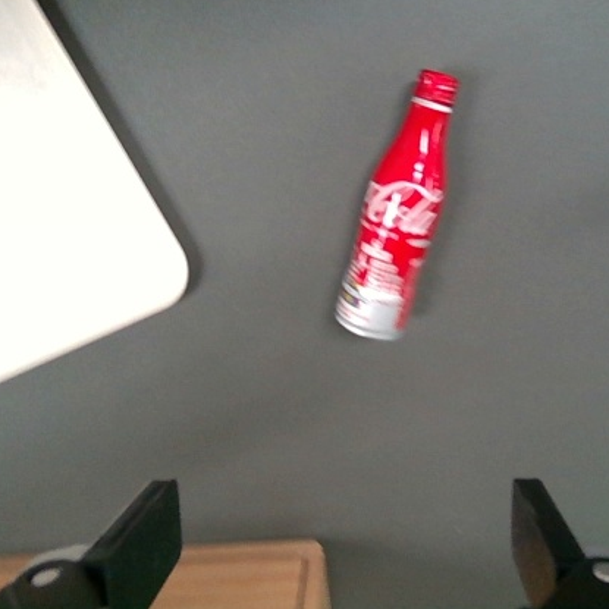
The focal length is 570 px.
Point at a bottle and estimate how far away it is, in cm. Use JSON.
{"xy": [405, 192], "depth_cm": 37.3}
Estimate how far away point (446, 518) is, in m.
0.53
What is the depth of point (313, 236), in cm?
43.2
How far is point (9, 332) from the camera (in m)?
0.45
